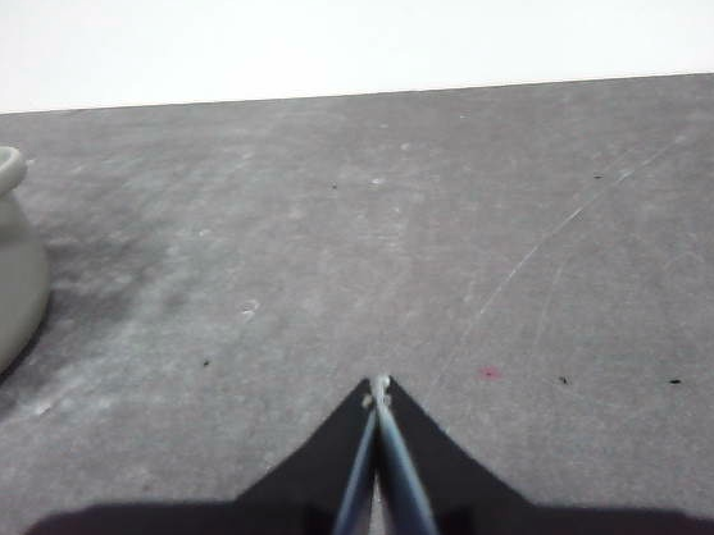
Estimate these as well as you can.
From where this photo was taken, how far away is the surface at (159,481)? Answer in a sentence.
Its depth is about 0.266 m.
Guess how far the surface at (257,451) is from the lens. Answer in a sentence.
It's about 0.274 m away.
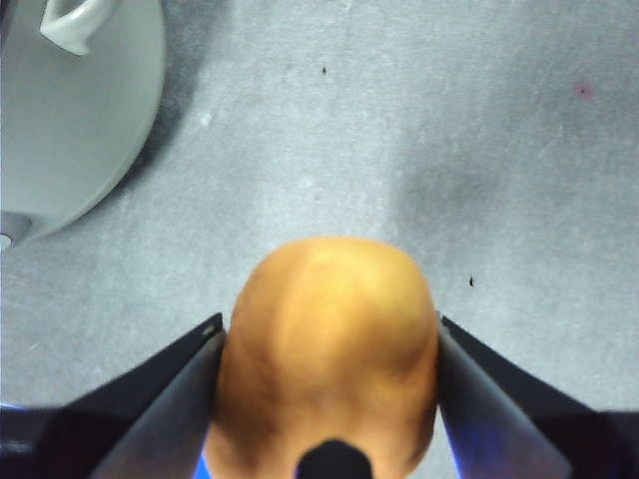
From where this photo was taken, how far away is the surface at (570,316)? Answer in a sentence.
Its depth is about 0.269 m.
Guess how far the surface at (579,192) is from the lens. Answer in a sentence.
It's about 0.270 m away.
